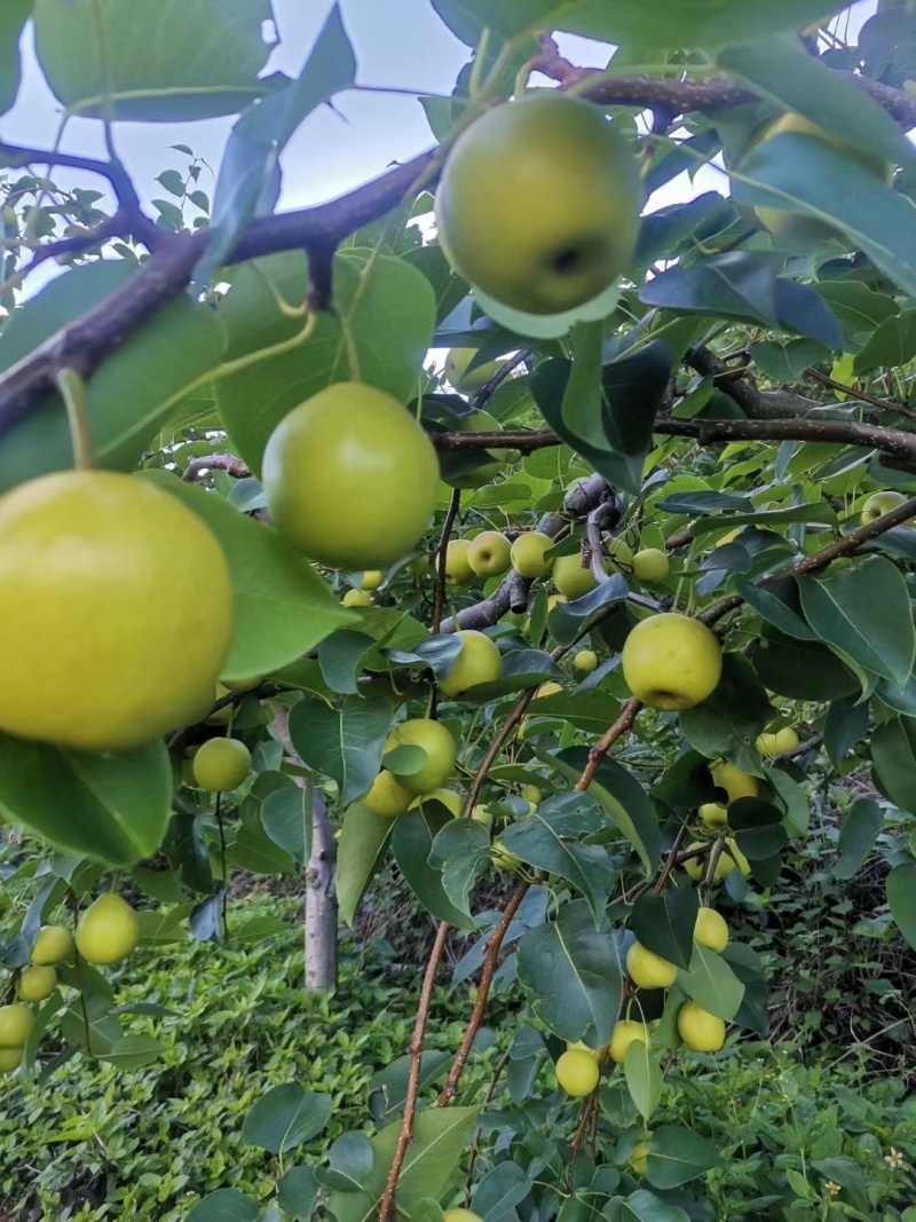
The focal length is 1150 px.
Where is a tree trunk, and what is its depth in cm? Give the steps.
Pixel: (315, 880)
Endpoints: (281, 707), (328, 987)
Size in pixels = sqrt((328 - 281)^2 + (987 - 707)^2) = 284 px
True size ≈ 72.1 cm
Distance = focal length * true size / size in pixels = 1150 * 72.1 / 284 = 292.0 cm
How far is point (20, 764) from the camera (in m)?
0.626
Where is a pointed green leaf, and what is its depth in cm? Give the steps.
Pixel: (573, 975)
Endpoints: (562, 909), (591, 1046)
Size in pixels = sqrt((591 - 562)^2 + (1046 - 909)^2) = 140 px
True size ≈ 13.2 cm
Distance = focal length * true size / size in pixels = 1150 * 13.2 / 140 = 108.4 cm
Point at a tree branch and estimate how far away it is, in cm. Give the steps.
Pixel: (481, 995)
Endpoints: (444, 1105), (520, 882)
Size in pixels = sqrt((520 - 444)^2 + (1105 - 882)^2) = 236 px
True size ≈ 21.5 cm
Distance = focal length * true size / size in pixels = 1150 * 21.5 / 236 = 104.8 cm
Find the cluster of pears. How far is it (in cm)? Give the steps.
Pixel: (636, 1031)
Endpoints: (567, 1094), (728, 935)
Size in pixels = sqrt((728 - 567)^2 + (1094 - 935)^2) = 226 px
True size ≈ 25.6 cm
Distance = focal length * true size / size in pixels = 1150 * 25.6 / 226 = 130.3 cm
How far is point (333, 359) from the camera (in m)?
0.697
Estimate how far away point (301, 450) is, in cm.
62.8
